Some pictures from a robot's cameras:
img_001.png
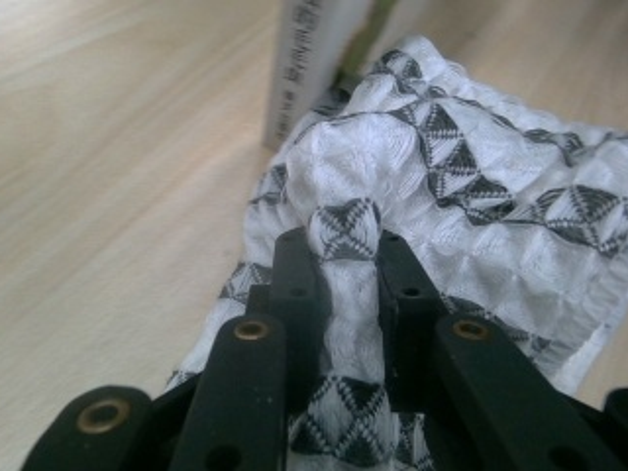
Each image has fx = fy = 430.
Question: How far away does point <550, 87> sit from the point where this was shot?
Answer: 219mm.

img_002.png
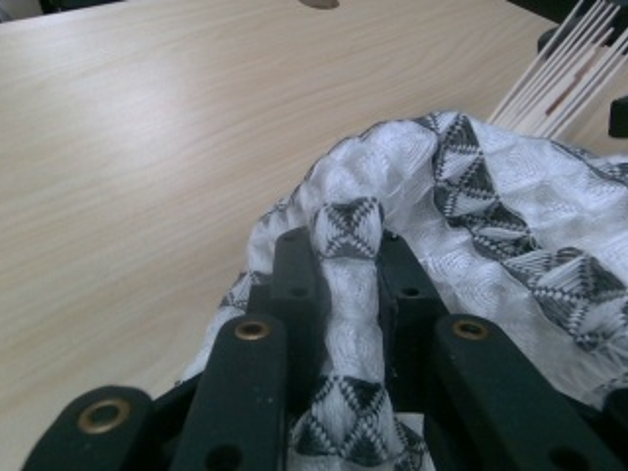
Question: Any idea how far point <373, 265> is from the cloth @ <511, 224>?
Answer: 44mm.

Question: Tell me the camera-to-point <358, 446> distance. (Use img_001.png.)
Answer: 76mm.

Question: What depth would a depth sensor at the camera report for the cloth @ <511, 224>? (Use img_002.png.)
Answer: 111mm.

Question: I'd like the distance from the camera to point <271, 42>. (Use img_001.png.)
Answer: 189mm.

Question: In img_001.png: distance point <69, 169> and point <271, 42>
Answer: 102mm.

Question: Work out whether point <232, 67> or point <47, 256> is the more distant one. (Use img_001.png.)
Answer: Point <232, 67>.

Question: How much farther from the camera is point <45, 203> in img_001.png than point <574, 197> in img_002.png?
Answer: 26mm.

